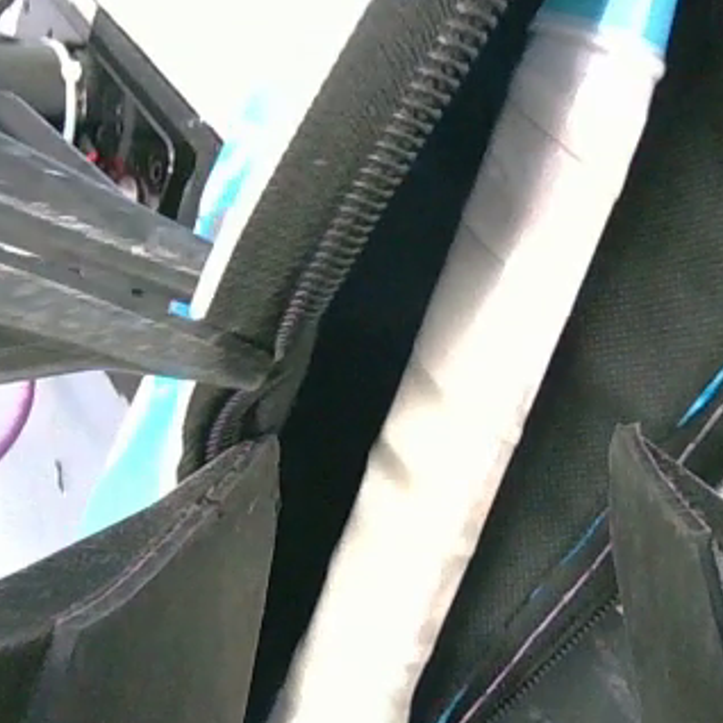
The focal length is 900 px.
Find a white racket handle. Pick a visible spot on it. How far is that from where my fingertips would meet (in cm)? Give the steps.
Where the fingertips would meet: pixel (442, 459), depth ≈ 14.9 cm
White racket handle: pixel (569, 130), depth ≈ 13.6 cm
Ahead = object depth - fingertip depth = 13.6 - 14.9 = -1.3 cm
Right of the fingertips ≈ 1.9 cm
Down from the fingertips ≈ -5.2 cm
Total distance = √(ahead² + right² + down²) = √((-1.3)² + 1.9² + (-5.2)²) = 5.7 cm
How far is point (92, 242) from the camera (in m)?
0.107
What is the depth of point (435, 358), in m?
0.152
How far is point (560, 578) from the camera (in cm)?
20.2
